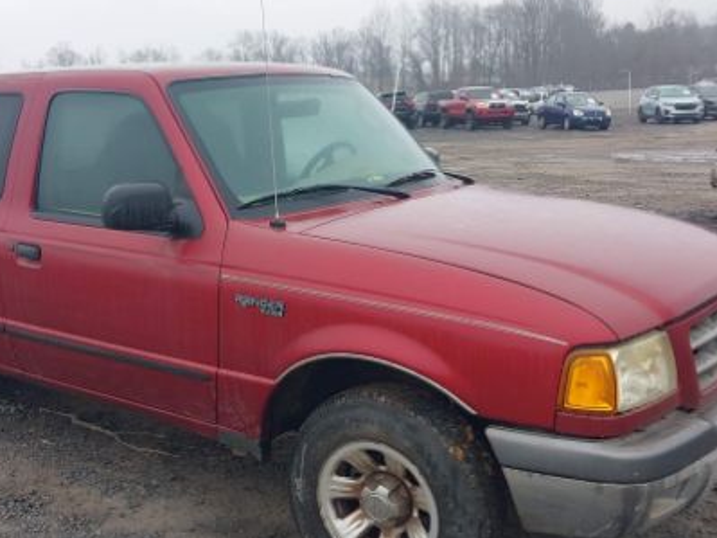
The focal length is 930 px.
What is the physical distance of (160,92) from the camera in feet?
12.7

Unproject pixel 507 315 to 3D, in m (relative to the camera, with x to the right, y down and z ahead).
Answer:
(0.47, 0.15, 2.95)

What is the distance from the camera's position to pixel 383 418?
3183 millimetres

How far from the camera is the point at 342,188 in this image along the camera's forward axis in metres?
4.00

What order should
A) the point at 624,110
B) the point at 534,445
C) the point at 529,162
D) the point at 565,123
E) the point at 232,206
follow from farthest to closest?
the point at 624,110, the point at 565,123, the point at 529,162, the point at 232,206, the point at 534,445

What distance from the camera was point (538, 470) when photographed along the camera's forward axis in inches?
115

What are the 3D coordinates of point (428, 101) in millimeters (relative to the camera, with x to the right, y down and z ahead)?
(2979, -7174, 40708)

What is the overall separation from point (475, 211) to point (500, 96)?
119 ft

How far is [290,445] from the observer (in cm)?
491

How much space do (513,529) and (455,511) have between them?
55 cm

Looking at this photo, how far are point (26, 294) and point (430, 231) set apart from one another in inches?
76.4

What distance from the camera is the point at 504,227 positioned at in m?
3.59

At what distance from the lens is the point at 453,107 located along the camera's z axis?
39.0 m

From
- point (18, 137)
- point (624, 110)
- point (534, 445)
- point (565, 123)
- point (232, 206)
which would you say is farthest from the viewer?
point (624, 110)

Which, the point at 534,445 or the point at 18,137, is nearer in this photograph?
the point at 534,445

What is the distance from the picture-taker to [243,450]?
3.71 meters

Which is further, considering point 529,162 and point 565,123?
point 565,123

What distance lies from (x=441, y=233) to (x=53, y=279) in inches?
69.7

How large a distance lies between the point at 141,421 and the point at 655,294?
3087 millimetres

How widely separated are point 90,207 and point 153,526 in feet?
4.68

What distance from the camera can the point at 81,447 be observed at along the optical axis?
15.8ft

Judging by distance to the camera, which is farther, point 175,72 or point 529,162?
point 529,162

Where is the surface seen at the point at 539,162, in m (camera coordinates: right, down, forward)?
(4.08, -2.38, 21.48)
